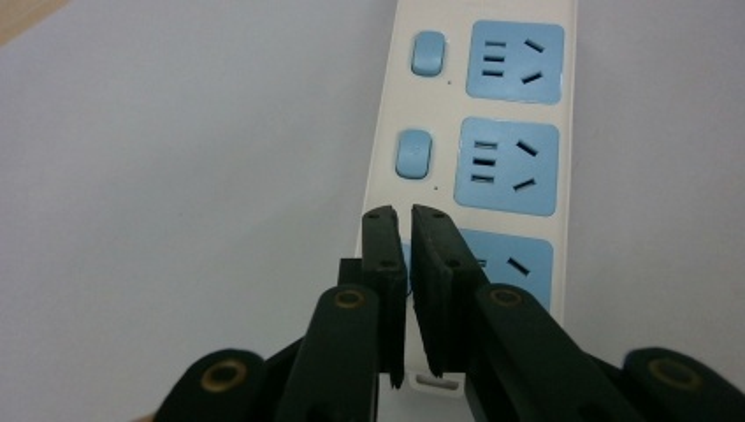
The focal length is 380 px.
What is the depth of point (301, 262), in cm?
16.5
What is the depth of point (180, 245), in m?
0.173
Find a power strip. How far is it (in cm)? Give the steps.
Pixel: (478, 132)
Endpoints: (374, 151), (570, 161)
Apparent size = √((570 − 374)² + (161 − 151)²) = 196 px
Physical size ≈ 6.9 cm
Depth = focal length × physical size ÷ apparent size = 380 × 6.9 ÷ 196 = 13.4 cm
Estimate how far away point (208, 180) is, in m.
0.180
